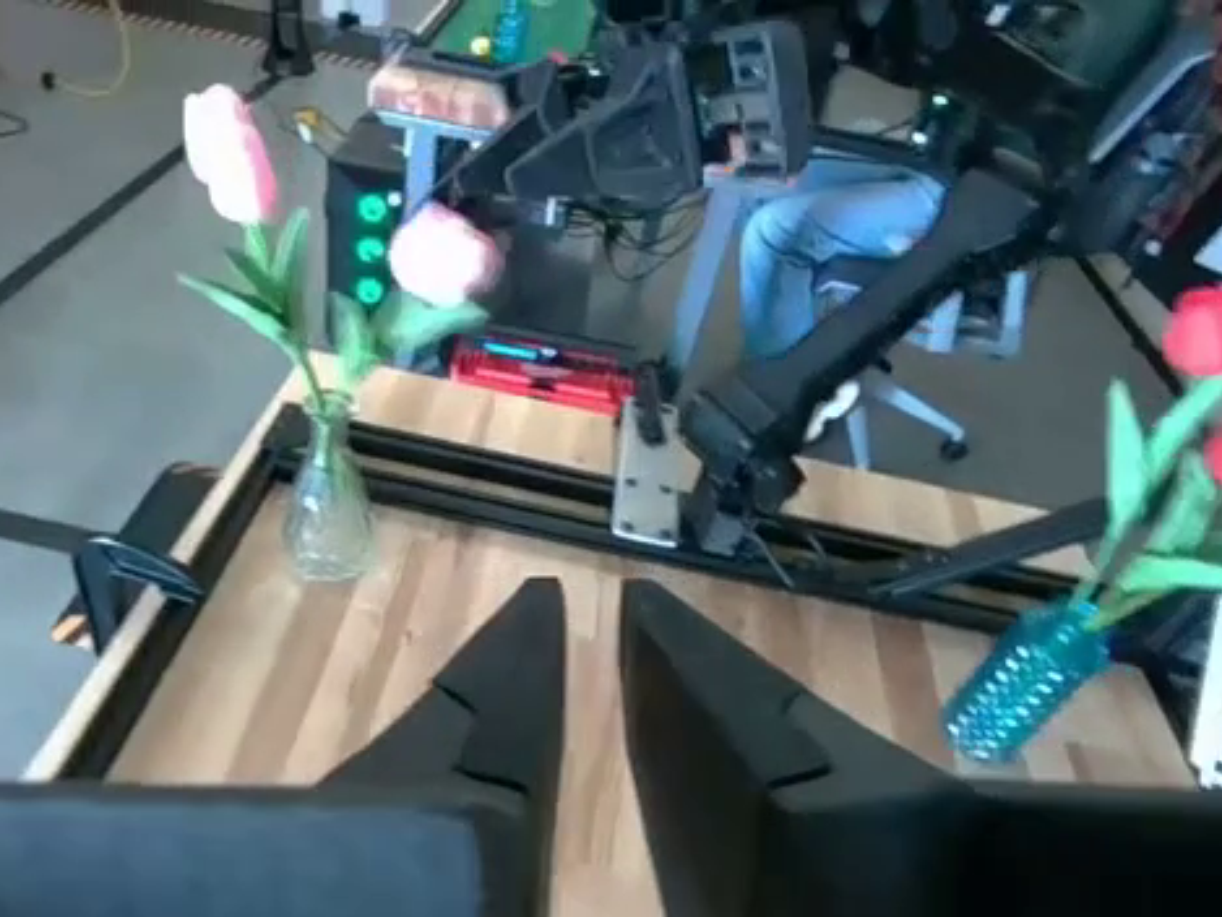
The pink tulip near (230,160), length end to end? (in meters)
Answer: 0.068 m
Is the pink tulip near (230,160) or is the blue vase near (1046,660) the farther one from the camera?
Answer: the blue vase
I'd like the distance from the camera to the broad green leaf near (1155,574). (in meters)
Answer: 0.437 m
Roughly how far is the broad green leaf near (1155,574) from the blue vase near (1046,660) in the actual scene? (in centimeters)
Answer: 11.6 cm
